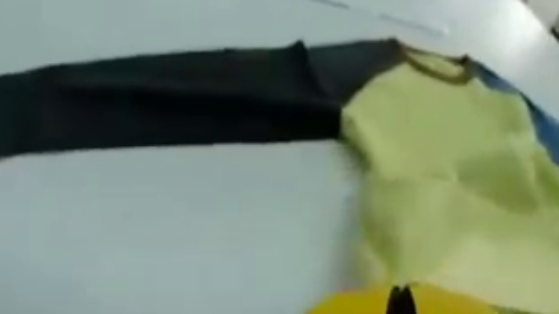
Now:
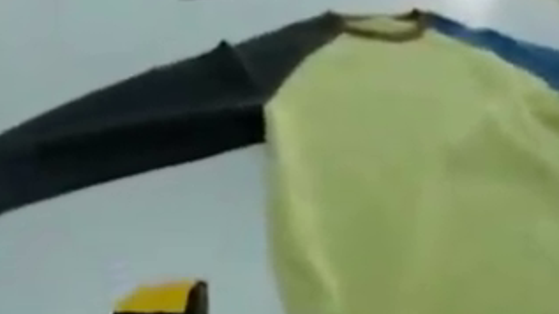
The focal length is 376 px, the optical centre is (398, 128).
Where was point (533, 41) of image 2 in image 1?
[558, 118]
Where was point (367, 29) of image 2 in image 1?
[423, 64]
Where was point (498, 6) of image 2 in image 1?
[536, 73]
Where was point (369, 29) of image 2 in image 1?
[425, 64]
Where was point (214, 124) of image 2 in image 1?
[278, 117]
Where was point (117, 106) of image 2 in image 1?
[186, 68]
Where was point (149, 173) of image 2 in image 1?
[207, 144]
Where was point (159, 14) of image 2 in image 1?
out of view
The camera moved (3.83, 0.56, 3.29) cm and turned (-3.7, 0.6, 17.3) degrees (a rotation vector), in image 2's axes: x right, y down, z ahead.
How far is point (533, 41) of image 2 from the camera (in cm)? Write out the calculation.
Same point in image 1: (558, 118)
Lens distortion: too large to triangulate
Estimated depth ~ 52.5 cm
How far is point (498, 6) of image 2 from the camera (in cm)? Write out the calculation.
Same point in image 1: (536, 73)
Lens distortion: too large to triangulate
Estimated depth ~ 60.8 cm
